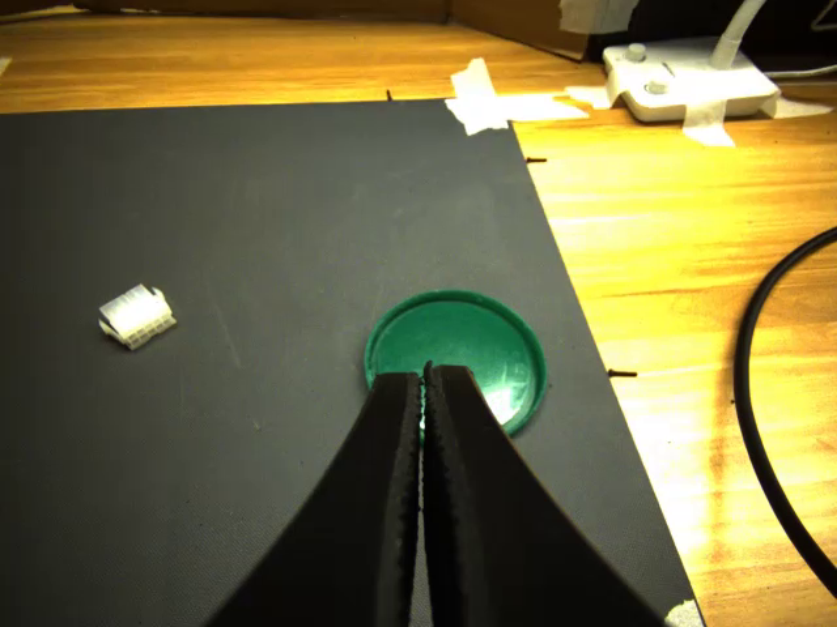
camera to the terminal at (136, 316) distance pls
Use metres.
approx. 0.334 metres

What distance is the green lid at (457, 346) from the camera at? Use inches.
approx. 13.2 inches

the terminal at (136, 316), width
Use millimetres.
approx. 27 millimetres

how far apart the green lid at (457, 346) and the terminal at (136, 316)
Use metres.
approx. 0.135 metres

